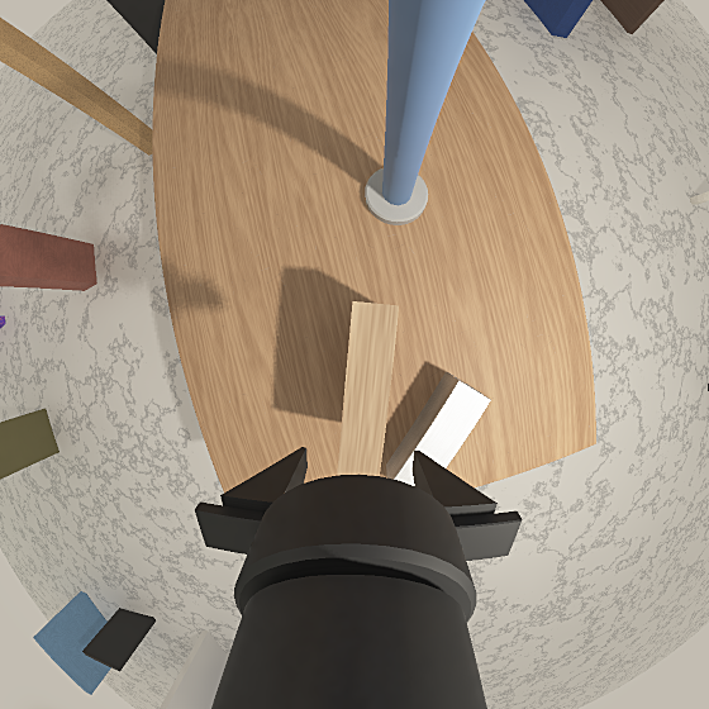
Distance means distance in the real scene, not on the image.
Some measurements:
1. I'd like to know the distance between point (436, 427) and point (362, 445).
12.9 centimeters
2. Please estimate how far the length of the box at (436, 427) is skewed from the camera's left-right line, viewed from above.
60 degrees
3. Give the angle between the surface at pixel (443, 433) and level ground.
0 degrees
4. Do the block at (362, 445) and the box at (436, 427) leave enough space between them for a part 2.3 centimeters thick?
yep
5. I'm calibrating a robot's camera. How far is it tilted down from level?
83 degrees
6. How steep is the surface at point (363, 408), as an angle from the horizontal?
0 degrees
